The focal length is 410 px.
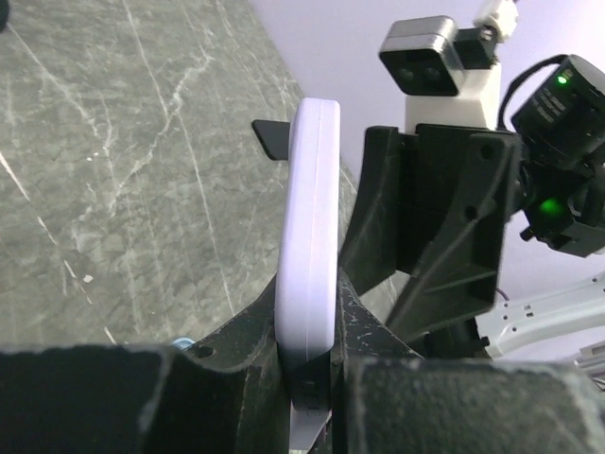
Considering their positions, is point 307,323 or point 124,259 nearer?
point 307,323

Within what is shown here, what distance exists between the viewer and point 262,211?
557mm

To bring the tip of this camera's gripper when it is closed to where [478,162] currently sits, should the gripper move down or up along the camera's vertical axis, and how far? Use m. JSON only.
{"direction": "up", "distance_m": 0.052}

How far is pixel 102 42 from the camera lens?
1.586ft

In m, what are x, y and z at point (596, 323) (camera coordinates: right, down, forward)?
(0.354, 0.117, 0.461)

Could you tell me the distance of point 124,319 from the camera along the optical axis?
349 millimetres

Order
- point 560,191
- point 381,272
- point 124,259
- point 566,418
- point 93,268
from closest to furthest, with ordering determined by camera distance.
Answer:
point 566,418 < point 381,272 < point 560,191 < point 93,268 < point 124,259

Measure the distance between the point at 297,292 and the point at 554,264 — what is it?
0.80 metres

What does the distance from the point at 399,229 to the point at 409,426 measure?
247mm

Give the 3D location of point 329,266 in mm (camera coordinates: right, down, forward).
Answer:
(6, 9, 89)

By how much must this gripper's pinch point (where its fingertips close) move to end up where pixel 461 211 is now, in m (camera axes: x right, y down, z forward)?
(0.078, -0.027, 0.058)

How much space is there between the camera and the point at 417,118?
0.25 metres

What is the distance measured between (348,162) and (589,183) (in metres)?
0.61

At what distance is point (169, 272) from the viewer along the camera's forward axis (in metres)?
0.40

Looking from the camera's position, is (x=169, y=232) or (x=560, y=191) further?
(x=169, y=232)

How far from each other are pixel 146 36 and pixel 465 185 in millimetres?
504

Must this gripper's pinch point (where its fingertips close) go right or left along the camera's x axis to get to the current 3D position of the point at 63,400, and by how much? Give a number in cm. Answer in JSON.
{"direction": "left", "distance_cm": 2.4}

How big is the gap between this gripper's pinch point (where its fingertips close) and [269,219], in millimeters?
416

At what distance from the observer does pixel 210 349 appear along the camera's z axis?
79 millimetres

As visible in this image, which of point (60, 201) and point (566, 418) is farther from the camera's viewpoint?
point (60, 201)

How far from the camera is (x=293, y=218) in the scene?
0.301 feet

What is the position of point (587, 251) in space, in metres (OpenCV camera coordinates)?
(0.229, 0.019, 0.309)

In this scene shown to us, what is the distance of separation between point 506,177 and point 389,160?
6.8 cm

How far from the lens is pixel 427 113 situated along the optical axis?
243 millimetres

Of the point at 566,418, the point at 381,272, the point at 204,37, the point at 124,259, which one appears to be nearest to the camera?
the point at 566,418

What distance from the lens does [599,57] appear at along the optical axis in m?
0.62

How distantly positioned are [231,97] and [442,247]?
1.671ft
